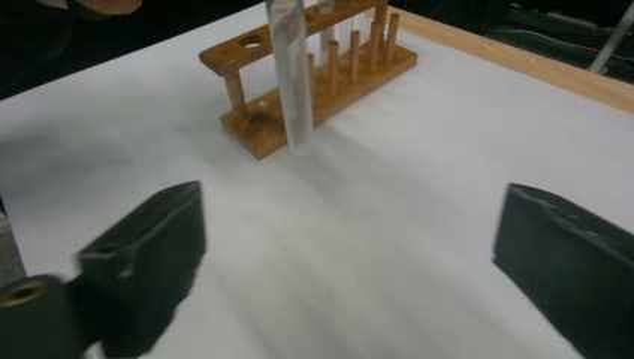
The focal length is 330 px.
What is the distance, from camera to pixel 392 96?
0.363 meters

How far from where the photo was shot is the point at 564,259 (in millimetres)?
67

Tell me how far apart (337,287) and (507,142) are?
0.217m

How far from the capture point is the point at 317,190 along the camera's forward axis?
0.916ft

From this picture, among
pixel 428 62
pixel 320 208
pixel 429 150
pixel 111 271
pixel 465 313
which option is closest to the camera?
pixel 111 271

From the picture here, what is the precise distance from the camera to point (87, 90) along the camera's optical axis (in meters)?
0.401

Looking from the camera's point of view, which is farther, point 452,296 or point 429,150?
point 429,150

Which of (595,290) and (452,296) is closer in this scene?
(595,290)

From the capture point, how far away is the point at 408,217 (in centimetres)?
25.7

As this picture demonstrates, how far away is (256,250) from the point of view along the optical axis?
24.4 centimetres

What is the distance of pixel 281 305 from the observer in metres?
0.216

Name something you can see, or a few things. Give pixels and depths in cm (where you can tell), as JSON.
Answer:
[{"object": "wooden rack", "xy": [314, 83]}, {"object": "tube", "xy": [290, 83], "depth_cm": 16.7}]

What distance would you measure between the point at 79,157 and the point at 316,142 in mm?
235

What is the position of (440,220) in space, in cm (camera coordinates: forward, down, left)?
(25.4, 3.2, -9.7)

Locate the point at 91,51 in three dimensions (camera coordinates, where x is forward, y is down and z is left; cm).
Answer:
(47.8, -18.9, 33.3)

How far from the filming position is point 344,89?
0.350 m

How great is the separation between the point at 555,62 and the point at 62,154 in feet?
1.967

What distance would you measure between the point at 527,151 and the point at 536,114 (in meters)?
0.062
